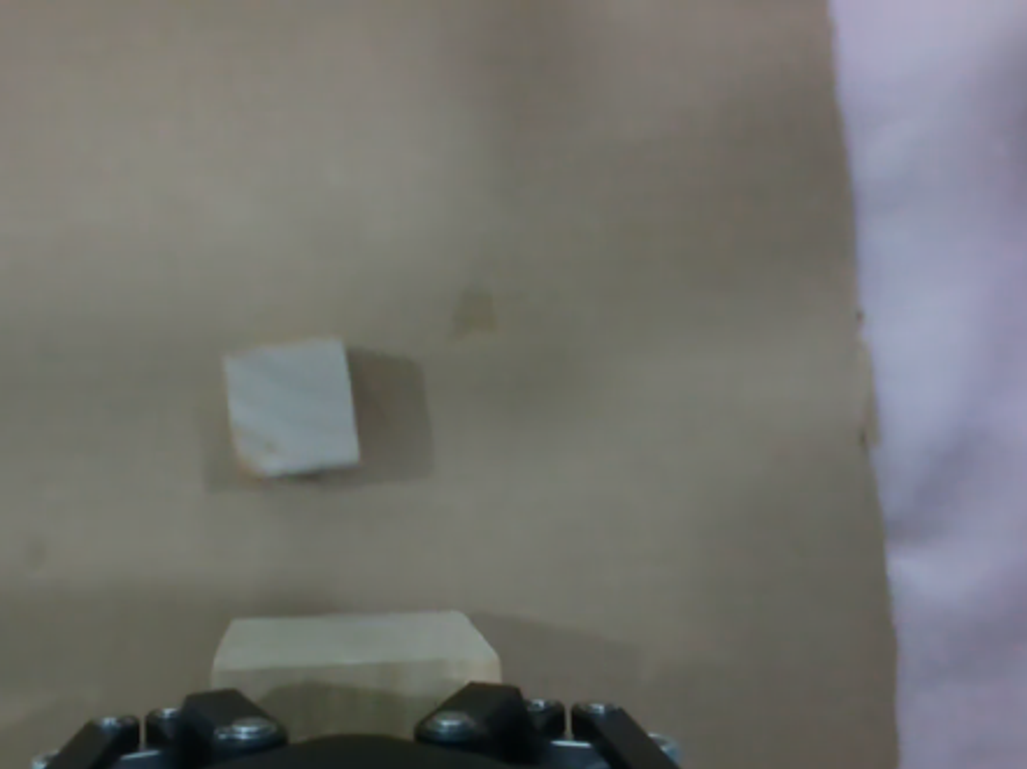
**Question:** Please work out how wide the block near (x=293, y=419) is. Give it in cm. Leave out the unit.
**Answer:** 2.9

